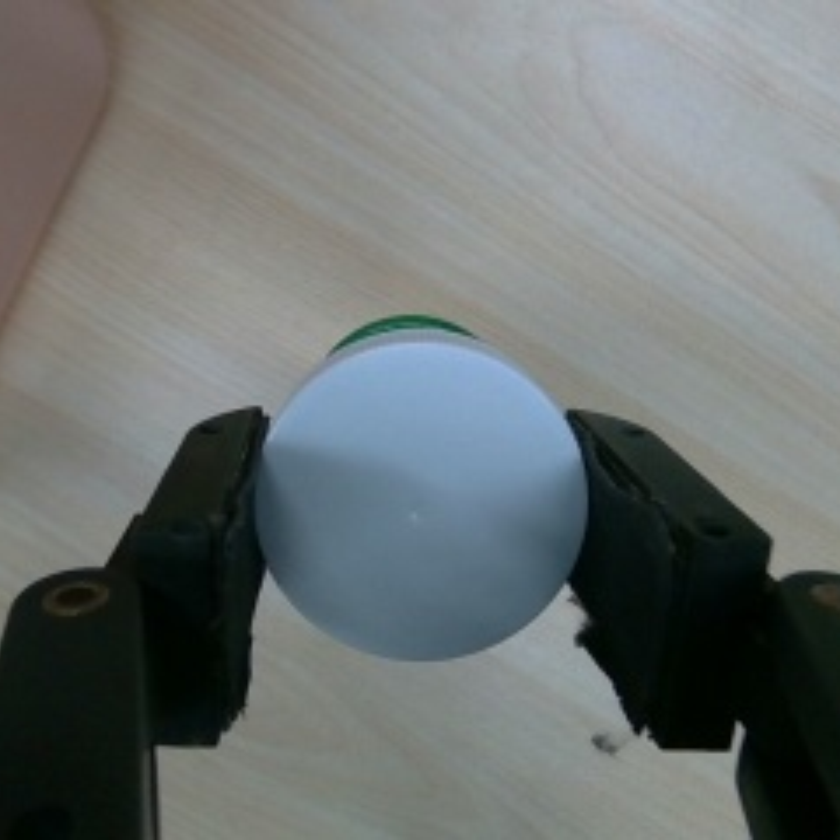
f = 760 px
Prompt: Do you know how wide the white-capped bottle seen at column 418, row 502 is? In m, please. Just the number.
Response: 0.039

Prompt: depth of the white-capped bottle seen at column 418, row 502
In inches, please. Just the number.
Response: 3.5

